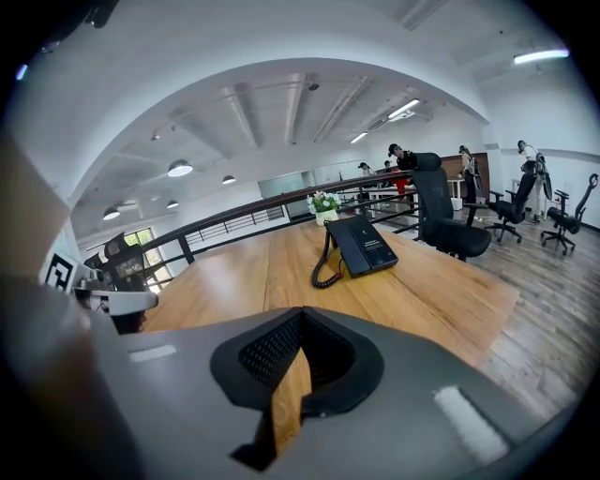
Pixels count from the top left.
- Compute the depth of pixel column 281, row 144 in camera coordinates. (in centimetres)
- Roughly 525.7 cm.
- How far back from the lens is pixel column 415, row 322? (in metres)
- Roughly 0.169 m.
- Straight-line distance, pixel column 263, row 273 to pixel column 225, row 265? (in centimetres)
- Roughly 25.8 cm.
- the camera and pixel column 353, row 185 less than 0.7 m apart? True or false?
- False.
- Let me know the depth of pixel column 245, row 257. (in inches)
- Roughly 24.2 in.
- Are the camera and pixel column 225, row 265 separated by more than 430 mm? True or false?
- True.
